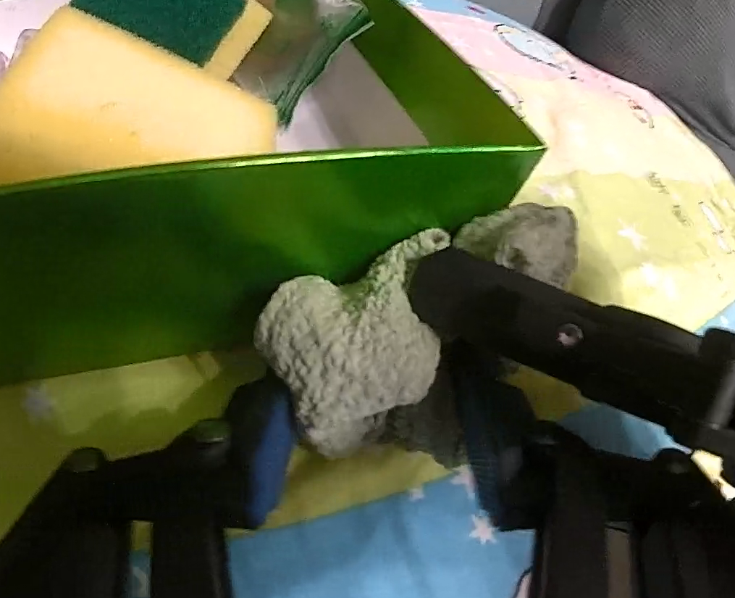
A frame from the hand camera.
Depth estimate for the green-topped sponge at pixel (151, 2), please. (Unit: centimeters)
10.9 cm or so.
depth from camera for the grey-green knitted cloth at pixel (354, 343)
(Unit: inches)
I'd say 3.6 in.
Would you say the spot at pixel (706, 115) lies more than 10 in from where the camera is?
Yes
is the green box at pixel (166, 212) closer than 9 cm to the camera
Yes
